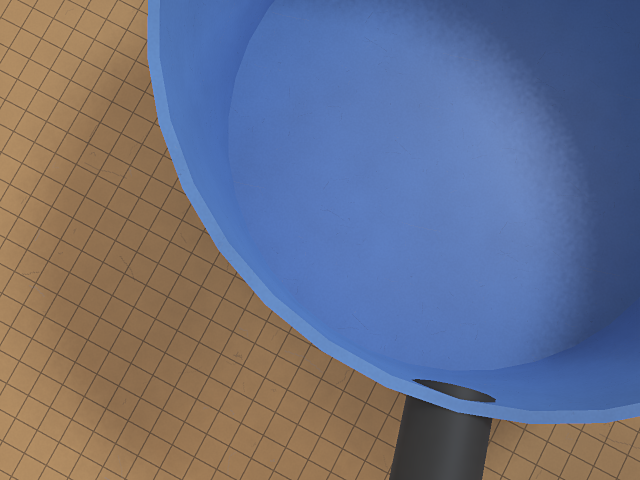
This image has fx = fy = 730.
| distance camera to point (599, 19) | 29.9 cm. |
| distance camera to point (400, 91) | 29.6 cm. |
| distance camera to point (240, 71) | 29.7 cm. |
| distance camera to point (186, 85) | 21.5 cm. |
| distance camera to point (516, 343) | 28.4 cm. |
